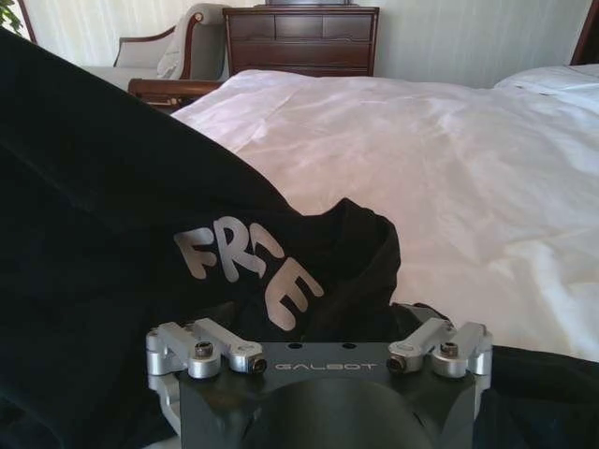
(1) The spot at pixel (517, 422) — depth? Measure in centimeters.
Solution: 23.0 cm
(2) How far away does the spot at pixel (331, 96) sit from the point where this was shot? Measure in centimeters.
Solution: 102.1 cm
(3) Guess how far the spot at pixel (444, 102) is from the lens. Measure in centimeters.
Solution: 98.9 cm
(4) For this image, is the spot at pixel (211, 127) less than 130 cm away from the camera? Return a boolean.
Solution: true
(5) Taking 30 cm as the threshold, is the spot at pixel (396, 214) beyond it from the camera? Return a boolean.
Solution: true
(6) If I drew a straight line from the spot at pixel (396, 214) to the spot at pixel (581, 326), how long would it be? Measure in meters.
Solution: 0.220 m
